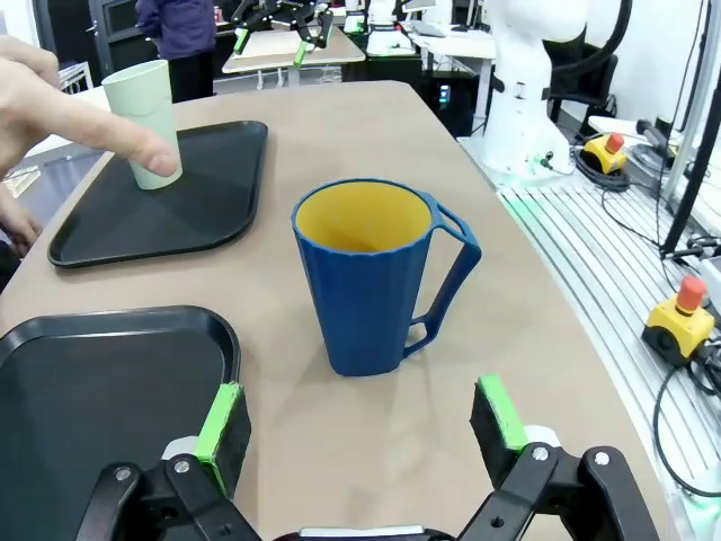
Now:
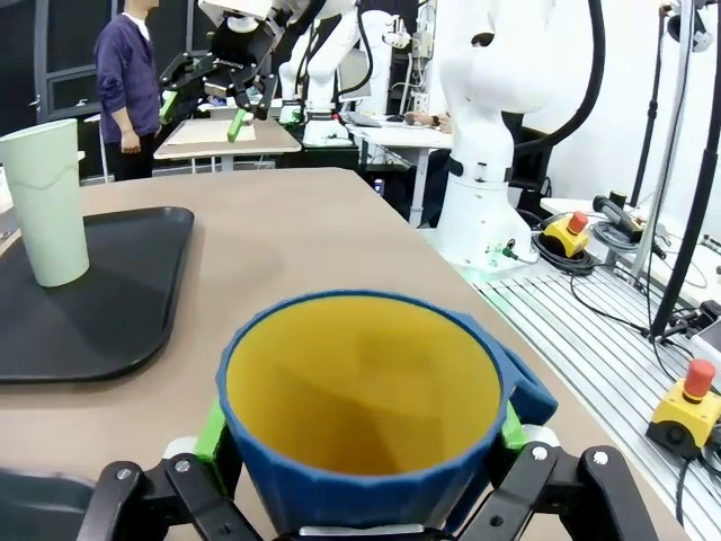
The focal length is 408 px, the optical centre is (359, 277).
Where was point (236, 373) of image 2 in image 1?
[301, 218]
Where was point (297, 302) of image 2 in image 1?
[335, 184]
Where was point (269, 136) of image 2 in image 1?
[333, 47]
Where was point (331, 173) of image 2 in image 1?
[390, 87]
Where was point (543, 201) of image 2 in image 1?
[591, 119]
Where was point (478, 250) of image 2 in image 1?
[518, 159]
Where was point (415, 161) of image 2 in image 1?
[478, 71]
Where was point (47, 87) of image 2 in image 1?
[104, 12]
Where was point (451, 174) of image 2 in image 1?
[495, 90]
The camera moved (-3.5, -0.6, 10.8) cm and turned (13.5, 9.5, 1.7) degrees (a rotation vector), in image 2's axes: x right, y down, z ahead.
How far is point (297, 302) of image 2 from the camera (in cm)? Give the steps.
Same point in image 1: (335, 184)
Lens distortion: small
With the camera's turn undone = (335, 184) rotated by (-13.5, -9.5, -1.7) degrees = (266, 283)
Disparity in x = 266 - 297 = -31 px
Pixels from centre = 266 - 359 = -93 px
Depth = (focal length * move right - pixels from centre * move ahead) / disparity = (408 * (-3.5) - (-93) * 10.8) / (-31) = (-1428 - (-1004.4)) / (-31) = -423.6 / (-31) = 13.7 cm
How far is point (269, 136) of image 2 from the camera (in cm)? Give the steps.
Same point in image 1: (333, 47)
Lens distortion: too large to triangulate
Depth by eye: about 175.3 cm
